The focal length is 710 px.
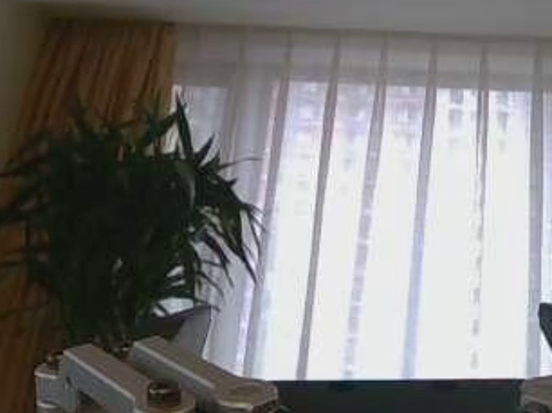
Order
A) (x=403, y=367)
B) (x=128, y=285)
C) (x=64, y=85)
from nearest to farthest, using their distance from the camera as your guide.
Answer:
1. (x=128, y=285)
2. (x=403, y=367)
3. (x=64, y=85)

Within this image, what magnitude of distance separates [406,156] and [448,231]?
319 mm

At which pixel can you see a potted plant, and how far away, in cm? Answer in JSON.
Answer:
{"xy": [123, 228], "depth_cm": 184.5}

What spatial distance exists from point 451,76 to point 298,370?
3.969 feet

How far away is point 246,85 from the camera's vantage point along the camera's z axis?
2.808 m

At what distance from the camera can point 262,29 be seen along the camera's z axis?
9.207 ft

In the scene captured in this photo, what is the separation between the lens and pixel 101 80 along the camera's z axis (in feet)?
9.020

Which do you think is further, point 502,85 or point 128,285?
point 502,85

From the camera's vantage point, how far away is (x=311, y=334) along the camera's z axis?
250.5 cm

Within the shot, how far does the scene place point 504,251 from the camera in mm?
2436

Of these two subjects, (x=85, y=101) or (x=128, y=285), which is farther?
(x=85, y=101)

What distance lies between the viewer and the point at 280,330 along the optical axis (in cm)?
253.4

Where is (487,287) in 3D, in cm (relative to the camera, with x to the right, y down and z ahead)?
(73.0, 27.8, 241.7)

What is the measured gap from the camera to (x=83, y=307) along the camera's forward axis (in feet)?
6.168

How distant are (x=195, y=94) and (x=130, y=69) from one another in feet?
0.881

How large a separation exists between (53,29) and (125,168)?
4.342 ft

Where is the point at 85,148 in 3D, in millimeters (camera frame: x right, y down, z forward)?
(-489, -153, 1885)

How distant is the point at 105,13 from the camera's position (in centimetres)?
270.9
